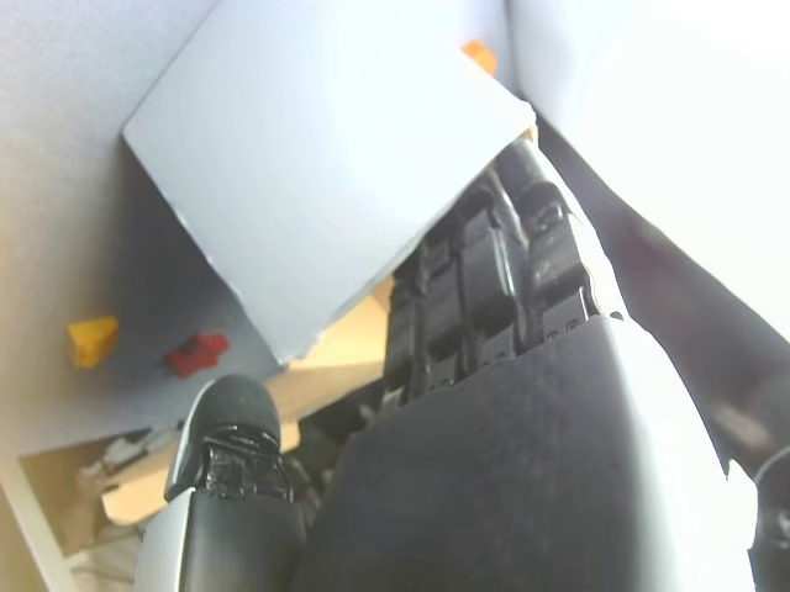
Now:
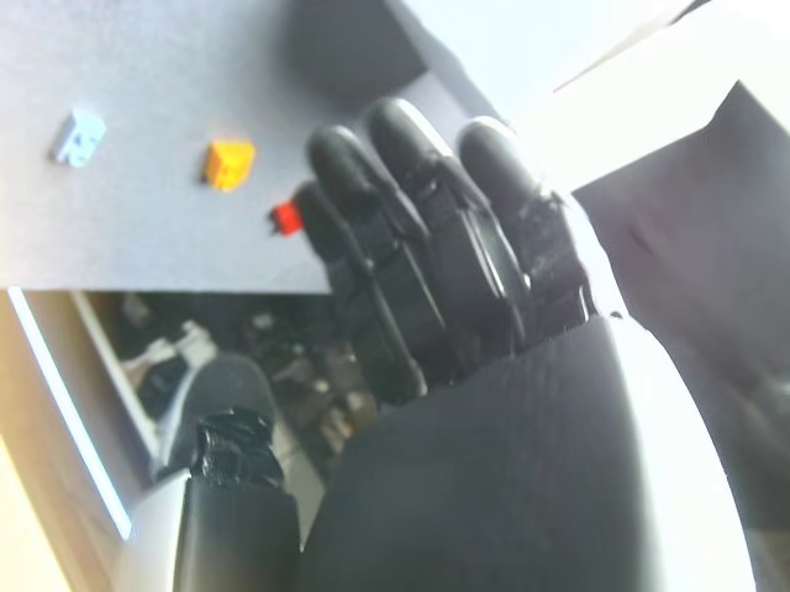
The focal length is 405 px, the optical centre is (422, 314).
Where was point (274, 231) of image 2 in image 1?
[168, 376]
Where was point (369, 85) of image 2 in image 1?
hidden
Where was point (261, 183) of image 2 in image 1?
[139, 343]
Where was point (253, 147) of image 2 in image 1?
[116, 319]
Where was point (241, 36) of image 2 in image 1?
[69, 244]
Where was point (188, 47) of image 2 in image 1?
[8, 266]
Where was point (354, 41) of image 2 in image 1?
hidden
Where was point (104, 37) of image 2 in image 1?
out of view
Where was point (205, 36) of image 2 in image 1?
[25, 253]
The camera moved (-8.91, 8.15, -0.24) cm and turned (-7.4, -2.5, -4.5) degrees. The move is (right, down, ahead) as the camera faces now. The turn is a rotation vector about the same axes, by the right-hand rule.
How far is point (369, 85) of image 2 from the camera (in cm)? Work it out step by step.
In image 1: hidden, so can't triangulate
Estimated depth ≈ 34.9 cm
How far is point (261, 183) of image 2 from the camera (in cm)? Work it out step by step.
In image 1: (139, 343)
Lens distortion: small
With the camera's turn undone = (139, 343) rotated by (7.4, 2.5, 4.5) degrees = (165, 270)
Disparity in x = 165 − 261 = -96 px
Pixels from centre = 165 − 422 = -257 px
Depth = (focal length × move right − pixels from centre × move ahead) ÷ disparity = (405 × (-8.91) − (-257) × (-0.24)) ÷ (-96) = (-3608.55 − 61.68) ÷ (-96) = -3670.23 ÷ (-96) = 38.2 cm
